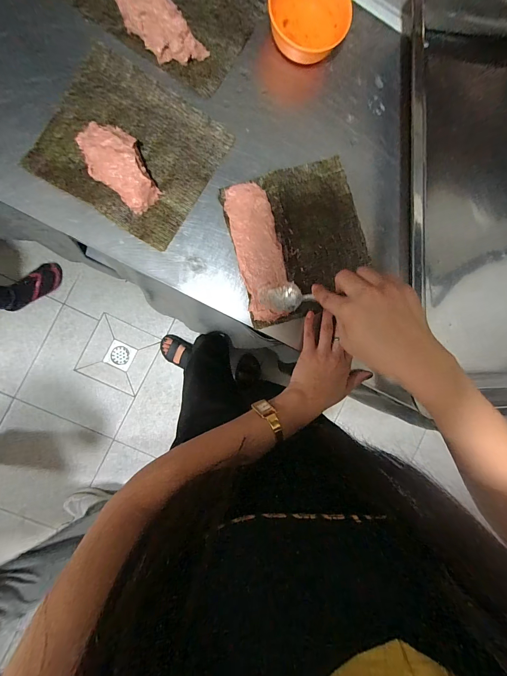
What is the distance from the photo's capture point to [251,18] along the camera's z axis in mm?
405

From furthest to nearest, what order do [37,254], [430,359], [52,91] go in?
1. [37,254]
2. [52,91]
3. [430,359]

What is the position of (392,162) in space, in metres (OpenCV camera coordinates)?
(0.204, -0.258, 0.442)

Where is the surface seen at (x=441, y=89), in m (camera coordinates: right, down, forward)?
(0.338, -0.446, 0.539)

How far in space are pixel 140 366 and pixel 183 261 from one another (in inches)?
35.82

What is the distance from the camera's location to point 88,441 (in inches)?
47.84

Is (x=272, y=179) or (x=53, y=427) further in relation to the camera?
(x=53, y=427)

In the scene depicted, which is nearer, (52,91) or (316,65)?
(52,91)

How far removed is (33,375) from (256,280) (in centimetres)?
117.0

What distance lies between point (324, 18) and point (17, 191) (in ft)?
1.498

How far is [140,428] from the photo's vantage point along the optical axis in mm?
1222

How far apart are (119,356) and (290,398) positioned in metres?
1.020

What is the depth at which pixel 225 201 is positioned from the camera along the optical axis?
410 millimetres

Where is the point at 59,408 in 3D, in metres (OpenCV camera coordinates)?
(-0.769, 0.279, 1.189)

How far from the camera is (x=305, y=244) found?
42.7 cm

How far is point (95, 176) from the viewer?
1.247 ft

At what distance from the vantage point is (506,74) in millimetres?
509

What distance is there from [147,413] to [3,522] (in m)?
0.697

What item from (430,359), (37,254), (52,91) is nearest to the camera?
(430,359)

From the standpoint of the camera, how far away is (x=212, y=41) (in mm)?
402

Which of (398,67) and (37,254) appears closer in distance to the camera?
(398,67)

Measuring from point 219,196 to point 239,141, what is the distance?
8.0 cm

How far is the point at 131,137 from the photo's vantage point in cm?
37.5
